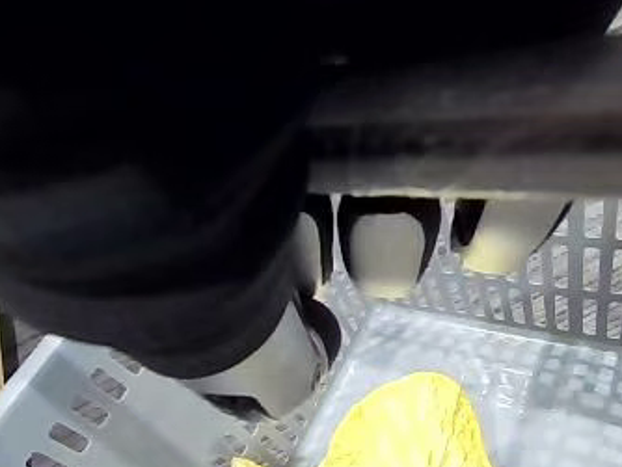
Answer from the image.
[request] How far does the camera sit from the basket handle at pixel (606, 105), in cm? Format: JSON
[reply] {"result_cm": 5.6}
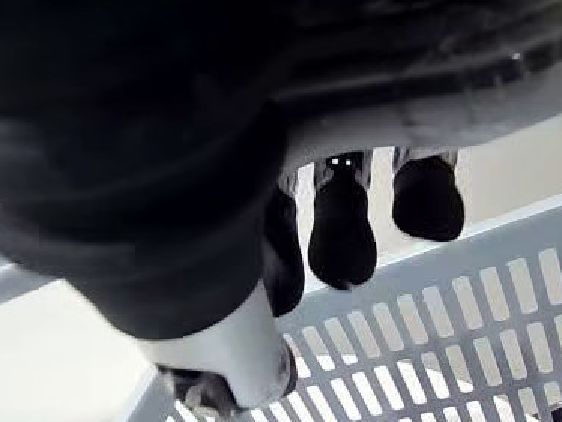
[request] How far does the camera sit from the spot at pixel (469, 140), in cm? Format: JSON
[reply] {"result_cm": 6.5}
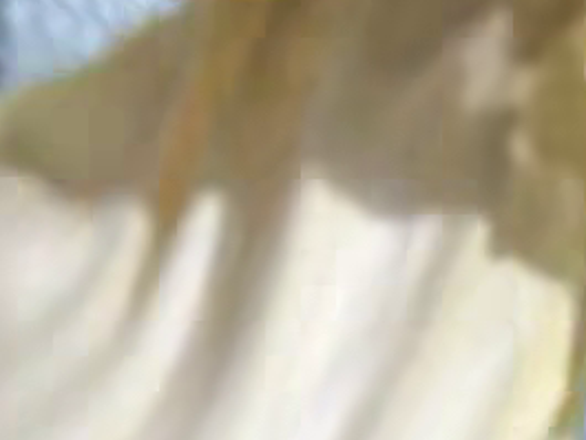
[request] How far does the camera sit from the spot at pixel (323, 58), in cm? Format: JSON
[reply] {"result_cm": 8.2}
